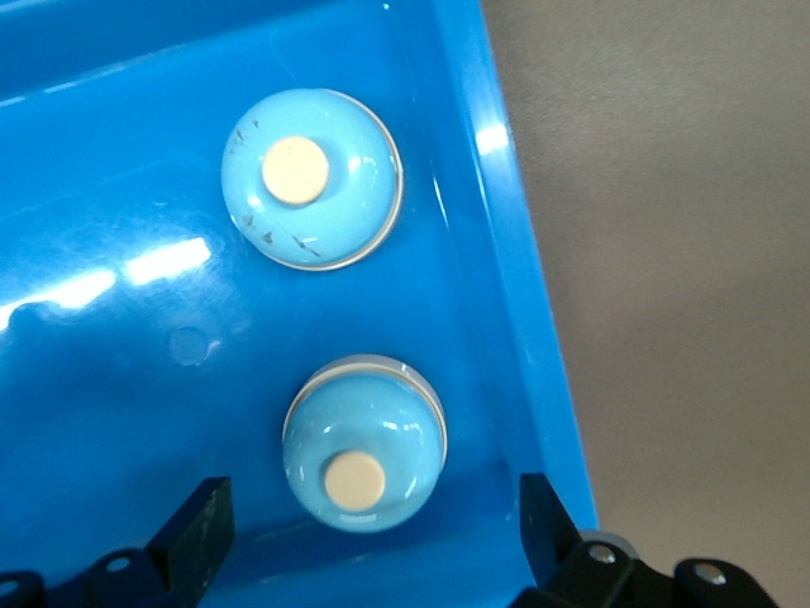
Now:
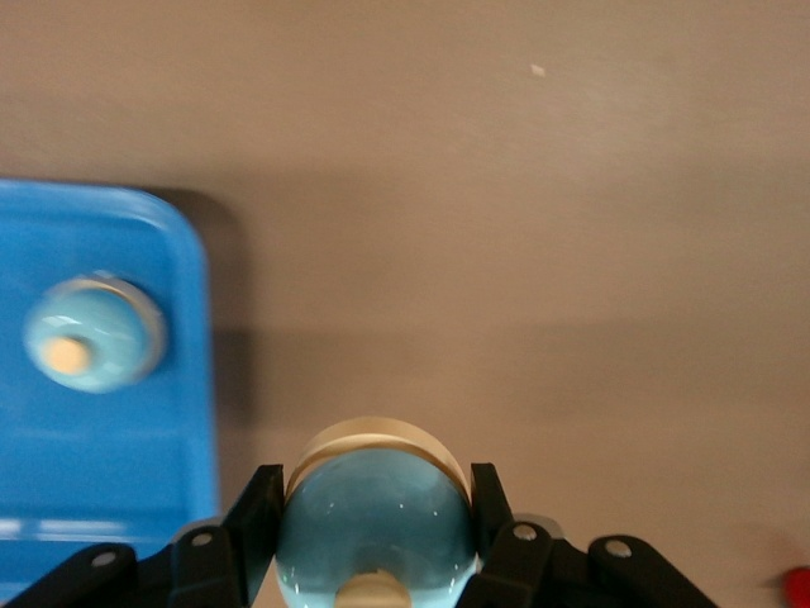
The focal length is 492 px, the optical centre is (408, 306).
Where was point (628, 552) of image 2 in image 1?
on the gripper
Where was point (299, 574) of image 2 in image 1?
moved
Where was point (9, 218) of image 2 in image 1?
[157, 57]
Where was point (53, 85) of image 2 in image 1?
out of view
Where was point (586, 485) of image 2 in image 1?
out of view
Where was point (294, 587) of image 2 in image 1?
moved
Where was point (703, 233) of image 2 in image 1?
out of view
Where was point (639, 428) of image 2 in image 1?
out of view
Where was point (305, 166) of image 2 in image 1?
out of view
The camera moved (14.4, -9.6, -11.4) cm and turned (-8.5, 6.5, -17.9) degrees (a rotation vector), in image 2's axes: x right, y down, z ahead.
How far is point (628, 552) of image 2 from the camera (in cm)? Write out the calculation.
Same point in image 1: it moves with the camera, so can't triangulate
Depth by eye ≈ 10.2 cm
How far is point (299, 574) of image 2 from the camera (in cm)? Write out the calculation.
Same point in image 1: it moved, so can't triangulate
Depth by eye ≈ 12.8 cm
